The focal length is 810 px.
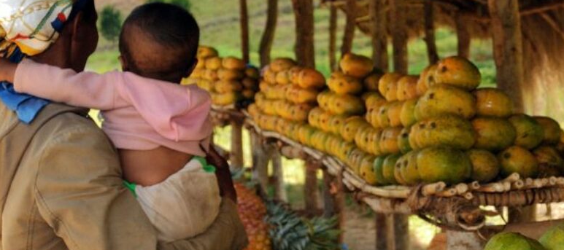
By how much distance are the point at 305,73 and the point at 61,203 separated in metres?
3.65

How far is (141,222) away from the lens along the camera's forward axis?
1769 millimetres

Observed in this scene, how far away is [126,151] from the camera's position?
1.96 metres

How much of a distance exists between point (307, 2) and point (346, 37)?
521 millimetres

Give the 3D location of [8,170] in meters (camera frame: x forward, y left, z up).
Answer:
(1.76, 0.60, -0.10)

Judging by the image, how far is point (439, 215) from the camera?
9.47ft

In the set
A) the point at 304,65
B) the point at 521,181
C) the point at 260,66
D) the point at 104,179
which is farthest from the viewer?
the point at 260,66

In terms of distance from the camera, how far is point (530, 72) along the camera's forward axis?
7747 millimetres

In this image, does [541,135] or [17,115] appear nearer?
[17,115]

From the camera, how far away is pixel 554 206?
745cm

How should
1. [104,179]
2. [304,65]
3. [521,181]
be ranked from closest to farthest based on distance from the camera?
[104,179] < [521,181] < [304,65]

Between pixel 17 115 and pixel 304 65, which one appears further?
pixel 304 65

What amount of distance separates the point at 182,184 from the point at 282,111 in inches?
139

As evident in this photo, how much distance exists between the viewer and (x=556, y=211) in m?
7.32

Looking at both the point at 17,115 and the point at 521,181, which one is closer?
the point at 17,115

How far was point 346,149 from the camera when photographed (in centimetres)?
426

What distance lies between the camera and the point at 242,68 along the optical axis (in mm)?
6631

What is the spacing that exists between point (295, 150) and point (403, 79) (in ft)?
4.59

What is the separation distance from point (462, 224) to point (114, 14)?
15137 millimetres

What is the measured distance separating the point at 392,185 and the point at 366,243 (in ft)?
15.8

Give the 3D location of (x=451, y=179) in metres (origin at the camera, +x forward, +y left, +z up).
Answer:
(3.01, -0.63, -0.20)

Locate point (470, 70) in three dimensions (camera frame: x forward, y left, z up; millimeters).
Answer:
(3426, -795, 230)

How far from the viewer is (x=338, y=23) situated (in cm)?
1949
